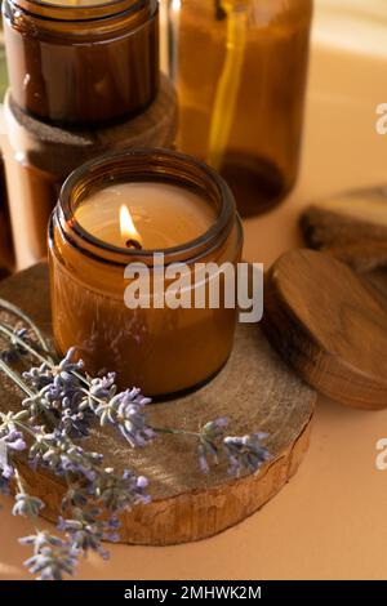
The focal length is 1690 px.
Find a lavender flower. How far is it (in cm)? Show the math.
Pixel: (61, 395)
Opposite edges: (47, 364), (80, 437)
Size in the image = sqrt((80 - 47)**2 + (437 - 364)**2) = 80 px
Real size ~ 2.9 cm
Depth = focal length * real size / size in the image = 1690 * 2.9 / 80 = 61.3 cm
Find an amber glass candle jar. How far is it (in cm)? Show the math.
Pixel: (103, 266)
Opposite edges: (134, 152), (150, 395)
Size in the image = sqrt((150 - 134)**2 + (395 - 152)**2) = 244 px
Real size ~ 9.1 cm
Depth = focal length * real size / size in the image = 1690 * 9.1 / 244 = 63.0 cm
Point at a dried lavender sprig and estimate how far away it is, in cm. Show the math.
Pixel: (43, 542)
Opposite edges: (14, 469), (62, 579)
Size in the image = sqrt((62 - 14)**2 + (579 - 469)**2) = 120 px
Real size ~ 4.0 cm
Depth = focal length * real size / size in the image = 1690 * 4.0 / 120 = 56.3 cm
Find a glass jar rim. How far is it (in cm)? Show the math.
Pixel: (154, 175)
Opposite edges: (57, 204), (234, 201)
Size in the image = sqrt((234 - 57)**2 + (204 - 201)**2) = 177 px
Real size ~ 6.6 cm
Depth = focal length * real size / size in the image = 1690 * 6.6 / 177 = 63.0 cm
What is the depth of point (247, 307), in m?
0.691
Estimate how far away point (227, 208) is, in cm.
62.7
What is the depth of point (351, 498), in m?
0.674
